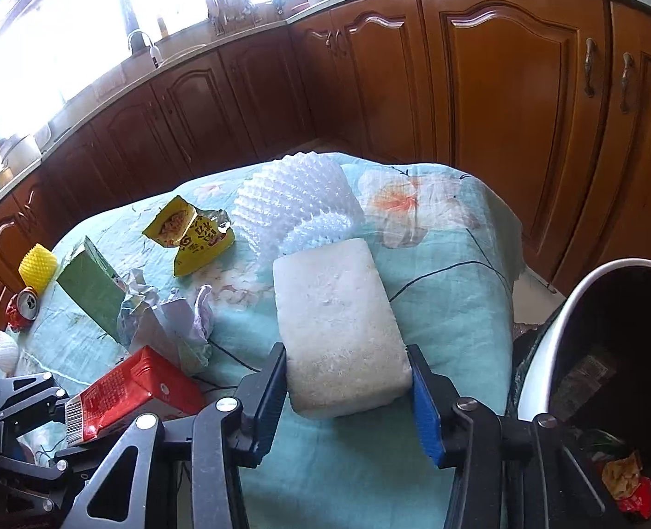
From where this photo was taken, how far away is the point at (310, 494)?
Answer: It's roughly 9.0 cm from the lens.
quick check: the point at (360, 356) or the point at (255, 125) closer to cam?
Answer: Should be the point at (360, 356).
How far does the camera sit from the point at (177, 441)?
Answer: It's about 6.2 cm away.
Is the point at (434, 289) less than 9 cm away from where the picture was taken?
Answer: no
